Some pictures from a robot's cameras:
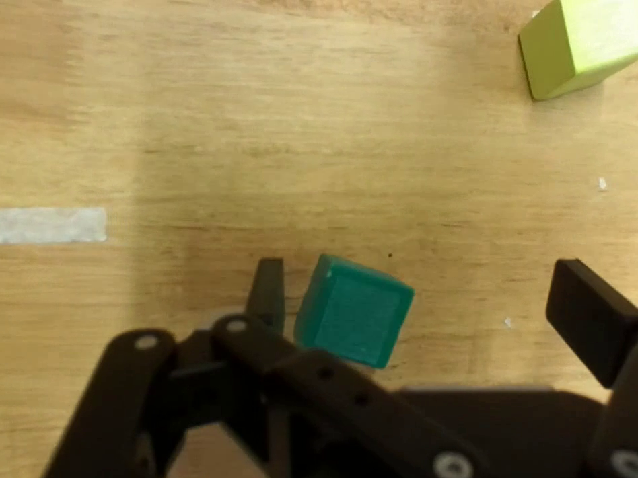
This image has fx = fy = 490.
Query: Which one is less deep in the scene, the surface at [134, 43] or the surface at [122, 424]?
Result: The surface at [122, 424]
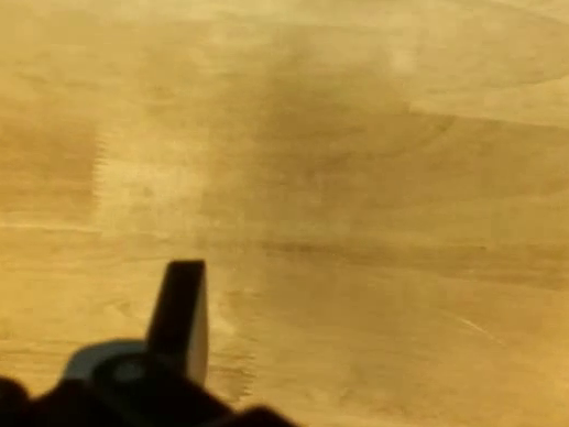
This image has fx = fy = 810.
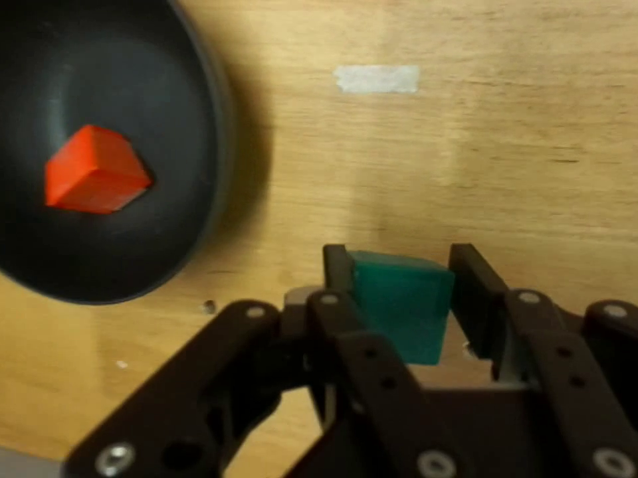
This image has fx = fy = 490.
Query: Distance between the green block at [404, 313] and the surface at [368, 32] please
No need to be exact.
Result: About 15 cm
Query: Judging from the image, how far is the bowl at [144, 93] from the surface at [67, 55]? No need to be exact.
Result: About 5 cm
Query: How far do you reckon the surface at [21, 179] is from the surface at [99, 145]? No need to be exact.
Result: About 6 cm
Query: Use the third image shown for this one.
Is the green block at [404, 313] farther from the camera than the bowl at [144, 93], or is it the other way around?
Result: The bowl
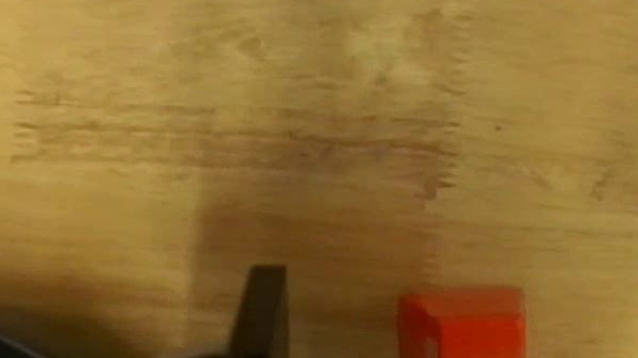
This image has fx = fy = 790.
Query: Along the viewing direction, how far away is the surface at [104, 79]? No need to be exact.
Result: About 24 cm
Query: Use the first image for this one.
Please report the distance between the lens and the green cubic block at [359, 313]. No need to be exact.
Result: About 16 cm
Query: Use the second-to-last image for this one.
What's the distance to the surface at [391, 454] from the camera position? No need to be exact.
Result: About 7 cm
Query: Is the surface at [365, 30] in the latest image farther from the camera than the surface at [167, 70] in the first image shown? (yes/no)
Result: Yes
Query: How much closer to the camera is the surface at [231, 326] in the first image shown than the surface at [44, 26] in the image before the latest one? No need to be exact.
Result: 14 cm
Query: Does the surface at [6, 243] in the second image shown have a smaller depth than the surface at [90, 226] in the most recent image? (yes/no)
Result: No
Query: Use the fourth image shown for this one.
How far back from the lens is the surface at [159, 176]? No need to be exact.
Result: About 24 cm
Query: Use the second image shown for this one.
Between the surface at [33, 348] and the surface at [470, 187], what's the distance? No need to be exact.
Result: About 23 cm
